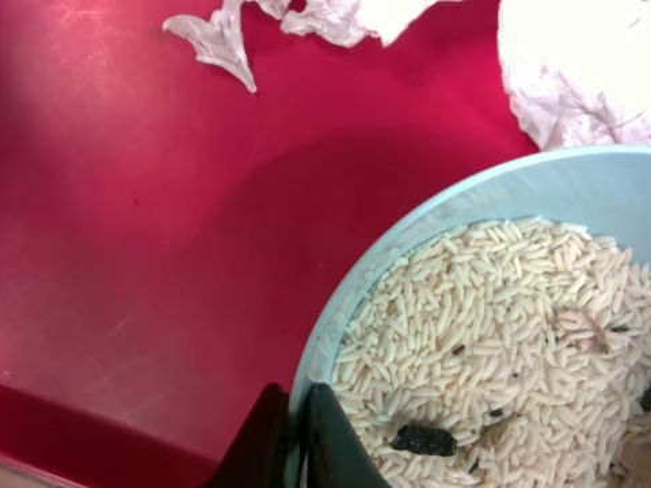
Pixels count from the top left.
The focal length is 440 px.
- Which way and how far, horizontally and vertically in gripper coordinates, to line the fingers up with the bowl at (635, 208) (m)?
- right by 0.076m / up by 0.037m
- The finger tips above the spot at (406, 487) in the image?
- yes
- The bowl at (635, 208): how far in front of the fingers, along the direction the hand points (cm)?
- about 2.1cm
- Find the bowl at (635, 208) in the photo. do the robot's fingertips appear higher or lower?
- lower
